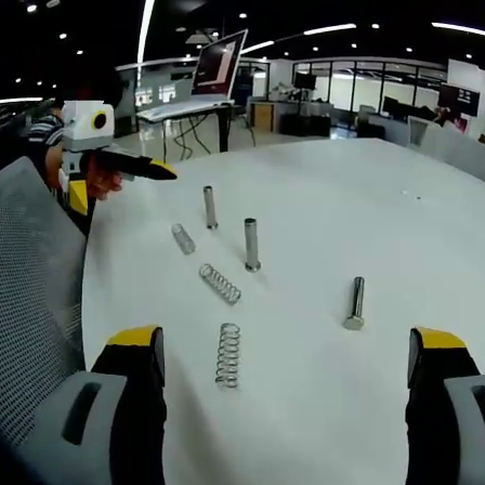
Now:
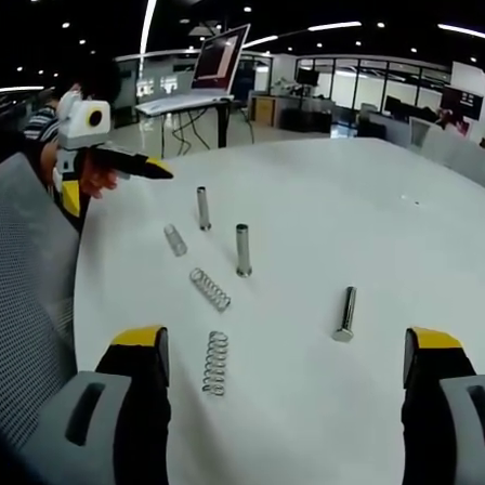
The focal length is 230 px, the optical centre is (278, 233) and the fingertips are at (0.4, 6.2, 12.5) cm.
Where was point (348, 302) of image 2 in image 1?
[357, 292]
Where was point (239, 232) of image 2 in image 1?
[248, 226]
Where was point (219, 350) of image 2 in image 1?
[231, 342]
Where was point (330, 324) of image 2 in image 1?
[340, 312]
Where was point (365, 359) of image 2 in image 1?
[374, 350]
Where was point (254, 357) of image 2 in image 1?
[267, 348]
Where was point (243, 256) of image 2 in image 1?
[251, 250]
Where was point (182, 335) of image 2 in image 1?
[188, 330]
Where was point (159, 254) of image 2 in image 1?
[167, 254]
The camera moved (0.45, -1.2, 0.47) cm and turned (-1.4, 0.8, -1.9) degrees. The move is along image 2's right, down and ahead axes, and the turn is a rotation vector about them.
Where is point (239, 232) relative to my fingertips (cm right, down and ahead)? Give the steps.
In image 1: (248, 226)
Lens distortion: small
Without the rotation = (248, 226) rotated by (1.4, -0.8, 1.9) degrees = (245, 219)
Disparity in y = 219 - 232 = -13 px
Pixels from centre = 219 - 233 = -14 px
Depth = (focal length * move down - pixels from centre * move ahead) / disparity = (230 * (-1.2) - (-14) * 0.47) / (-13) = (-276 - (-6.58)) / (-13) = -269.42 / (-13) = 20.7 cm
Right of the camera = (x - centre x) * depth / focal length = (239 - 278) * 20.7 / 230 = -3.5 cm
Down from the camera = (y - centre y) * depth / focal length = (232 - 233) * 20.7 / 230 = -0.1 cm
From the fingertips = (right, down, depth) - fingertips = (-3.5, -0.1, 20.7) - (0.4, 6.2, 12.5) = (-3.9, -6.3, 8.2) cm
Between the fingers? no
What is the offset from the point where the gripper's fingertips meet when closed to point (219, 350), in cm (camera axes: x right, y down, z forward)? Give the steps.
In image 1: (231, 342)
Lens distortion: too large to triangulate
Depth: about 16.3 cm
Right of the camera: about -4.7 cm
Down from the camera: about 9.4 cm
From the fingertips = (right, down, depth) - fingertips = (-4.7, 9.4, 16.3) - (0.4, 6.2, 12.5) = (-5.1, 3.2, 3.8) cm
Between the fingers? no
